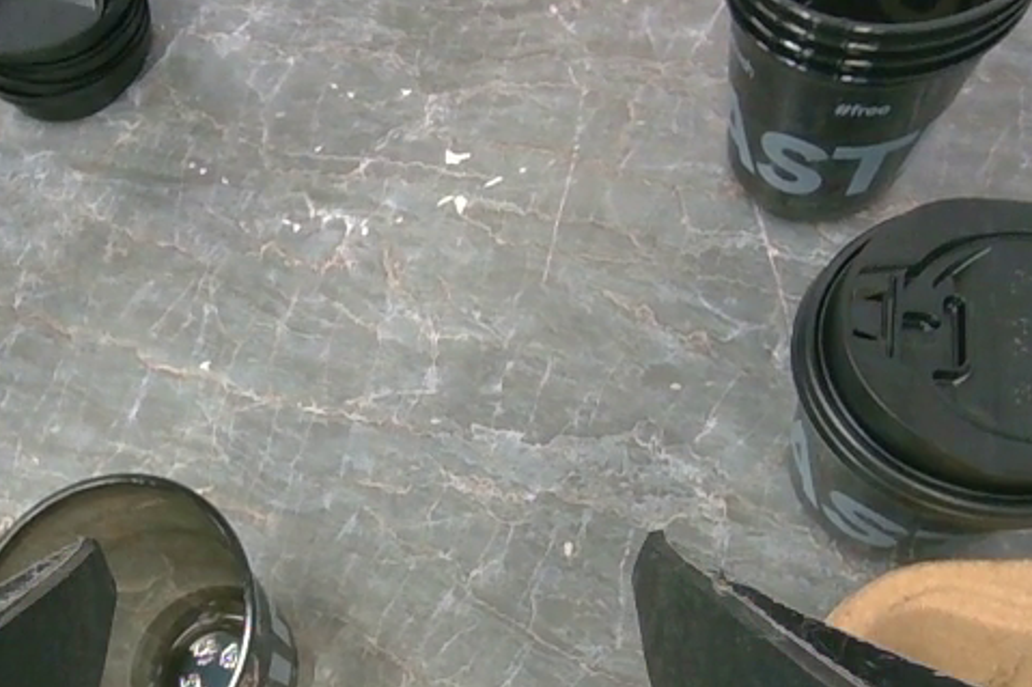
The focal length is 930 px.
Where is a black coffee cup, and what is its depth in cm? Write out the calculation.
Position in the image: (992, 337)
Endpoints: (962, 200), (1010, 529)
Size in pixels = √((1010 - 962)² + (529 - 200)²) = 332 px
Physical size ≈ 8.6 cm
Depth = focal length × physical size / size in pixels = 930 × 8.6 / 332 = 24.1 cm
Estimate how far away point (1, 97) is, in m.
0.450
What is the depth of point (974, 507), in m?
0.221
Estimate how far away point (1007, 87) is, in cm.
36.7
